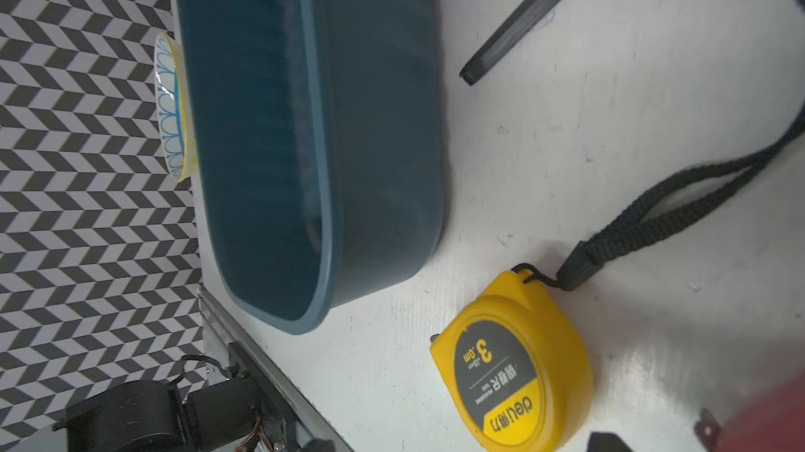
- At what distance from the camera does the yellow tape measure at (509, 354) appear? Report lengths in inches.
- 4.5 inches.
- Not the length, the width: how wide is the yellow tape measure at (509, 354)? Report lengths in inches.
- 2.0 inches.
